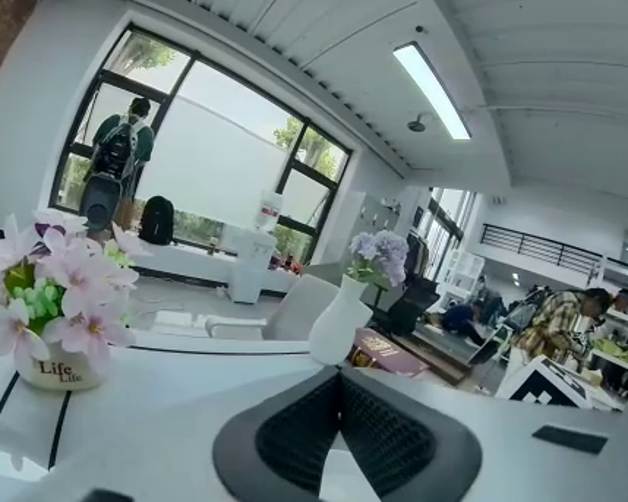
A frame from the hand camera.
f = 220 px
**Question:** Which one is more distant from the lens: pixel (267, 324) or pixel (253, 369)?
A: pixel (253, 369) B: pixel (267, 324)
**Answer:** B

**Question:** Quick one: depth of pixel (391, 334)?
A: 251.5 centimetres B: 414.4 centimetres
**Answer:** A

**Question:** What's the depth to pixel (204, 365)?
A: 20.8 centimetres B: 33.1 centimetres
**Answer:** B

**Question:** Does the camera see pixel (214, 207) at a greater distance than pixel (315, 346)?
A: No B: Yes
**Answer:** B

**Question:** how far away is pixel (217, 155) from the camera in this shot
A: 256.3 centimetres B: 489.2 centimetres C: 933.7 centimetres D: 134.3 centimetres
**Answer:** A

**Question:** Give the 3D distance separating pixel (204, 365) and pixel (214, 207).
A: 135.9 centimetres B: 270.9 centimetres
**Answer:** B

**Question:** Give an estimate of the distance between pixel (315, 346) and pixel (267, 324).
A: 66.2 centimetres B: 30.5 centimetres
**Answer:** A

